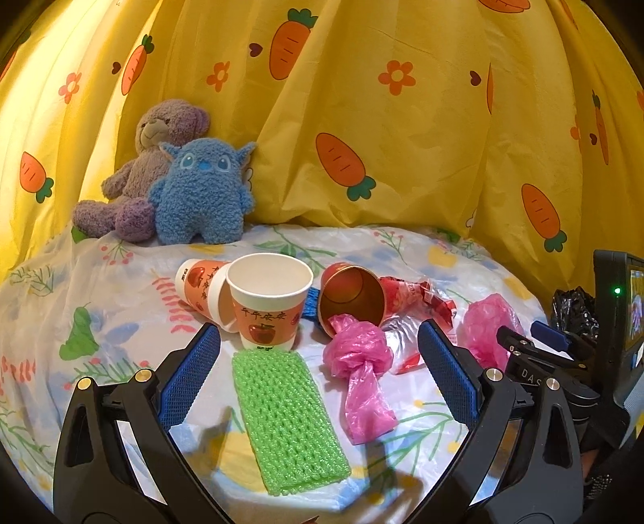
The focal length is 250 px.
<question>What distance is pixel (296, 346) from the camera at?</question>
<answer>22.9 cm.</answer>
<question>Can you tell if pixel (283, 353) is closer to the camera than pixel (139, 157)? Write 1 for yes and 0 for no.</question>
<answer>1</answer>
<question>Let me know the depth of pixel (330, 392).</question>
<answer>18.4 cm.</answer>
